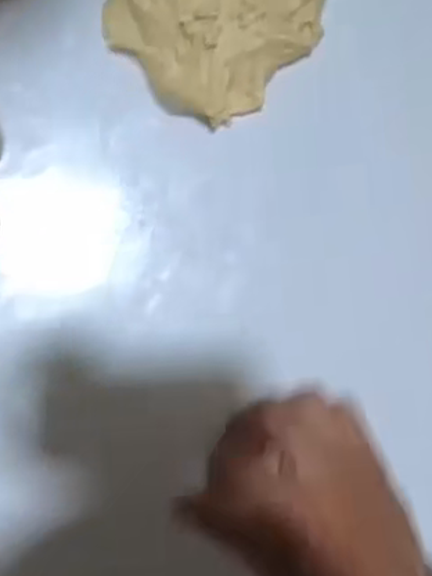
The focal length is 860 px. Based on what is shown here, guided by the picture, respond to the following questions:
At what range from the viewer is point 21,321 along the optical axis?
0.503 meters

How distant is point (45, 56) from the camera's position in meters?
0.504

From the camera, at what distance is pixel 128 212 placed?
516 millimetres

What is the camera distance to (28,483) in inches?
19.87

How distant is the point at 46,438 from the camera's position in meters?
0.510

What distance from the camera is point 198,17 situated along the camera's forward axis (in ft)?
1.622

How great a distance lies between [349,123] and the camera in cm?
101.2

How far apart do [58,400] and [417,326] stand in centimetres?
58.0

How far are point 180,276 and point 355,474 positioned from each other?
0.151 metres

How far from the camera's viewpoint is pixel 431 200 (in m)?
0.984

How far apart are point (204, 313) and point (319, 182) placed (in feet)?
1.774

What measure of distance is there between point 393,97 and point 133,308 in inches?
22.99

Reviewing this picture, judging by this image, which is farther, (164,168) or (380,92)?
(380,92)

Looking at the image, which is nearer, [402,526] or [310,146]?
[402,526]

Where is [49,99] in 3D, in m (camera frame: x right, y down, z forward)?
(-0.100, -0.113, 0.504)

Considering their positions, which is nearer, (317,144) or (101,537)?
(101,537)

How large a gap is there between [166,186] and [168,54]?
79mm

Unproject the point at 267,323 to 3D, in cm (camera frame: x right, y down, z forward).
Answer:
(6.3, 4.2, 106.0)

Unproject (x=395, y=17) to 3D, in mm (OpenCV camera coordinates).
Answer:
(204, -307, 968)

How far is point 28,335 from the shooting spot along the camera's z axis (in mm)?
504

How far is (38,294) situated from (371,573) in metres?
0.239
